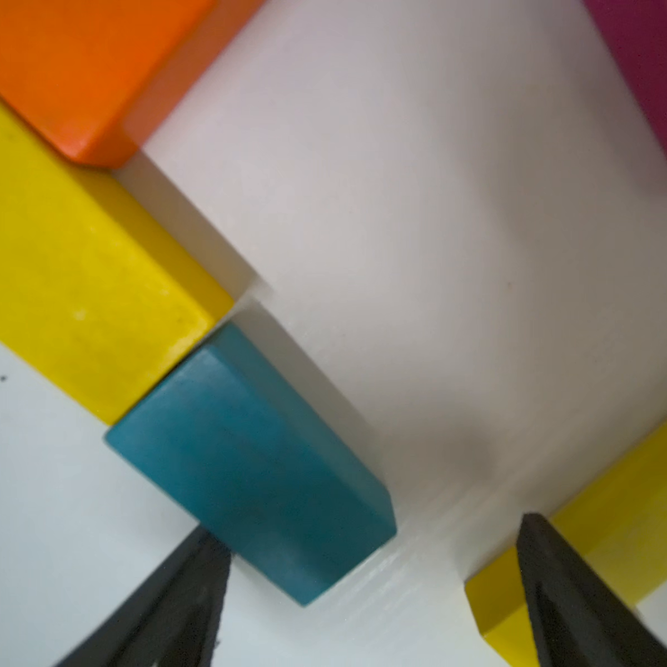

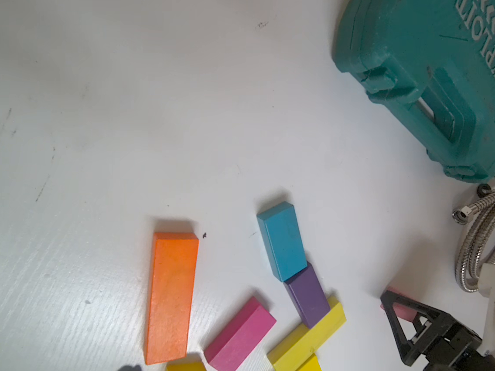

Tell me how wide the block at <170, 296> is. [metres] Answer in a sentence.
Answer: The real-world width of the block at <170, 296> is close to 0.030 m.
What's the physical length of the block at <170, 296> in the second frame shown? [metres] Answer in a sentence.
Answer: In real life, the block at <170, 296> in the second frame shown is about 0.093 m long.
